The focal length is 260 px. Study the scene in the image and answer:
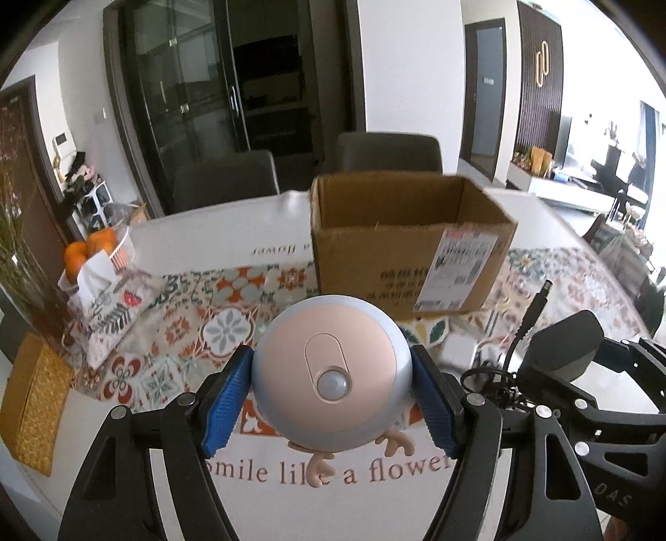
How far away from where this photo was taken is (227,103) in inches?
47.22

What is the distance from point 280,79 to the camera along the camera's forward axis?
96.09 inches

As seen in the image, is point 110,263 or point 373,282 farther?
point 110,263

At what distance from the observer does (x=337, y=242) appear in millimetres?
255

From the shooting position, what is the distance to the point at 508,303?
34.8 cm

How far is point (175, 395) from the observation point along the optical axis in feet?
0.930

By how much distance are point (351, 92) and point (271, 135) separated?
7.177 ft

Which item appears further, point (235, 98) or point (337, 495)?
point (235, 98)

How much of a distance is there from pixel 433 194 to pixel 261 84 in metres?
3.369

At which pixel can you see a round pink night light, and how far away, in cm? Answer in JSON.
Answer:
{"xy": [331, 374], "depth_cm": 9.3}

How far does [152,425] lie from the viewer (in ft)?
0.201

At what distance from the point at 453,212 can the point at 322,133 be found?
147.0cm

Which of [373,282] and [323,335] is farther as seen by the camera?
[373,282]

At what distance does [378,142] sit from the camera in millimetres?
756

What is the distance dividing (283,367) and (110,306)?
0.441 metres

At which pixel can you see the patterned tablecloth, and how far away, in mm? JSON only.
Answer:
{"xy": [183, 333], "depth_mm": 360}

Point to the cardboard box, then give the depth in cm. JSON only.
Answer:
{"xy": [410, 245], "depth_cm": 25.5}

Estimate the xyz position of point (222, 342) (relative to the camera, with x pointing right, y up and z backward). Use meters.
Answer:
(-0.158, -0.087, -0.346)

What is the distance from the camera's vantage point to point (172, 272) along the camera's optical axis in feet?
1.557

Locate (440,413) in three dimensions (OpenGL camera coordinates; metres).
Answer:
(0.038, -0.046, -0.075)
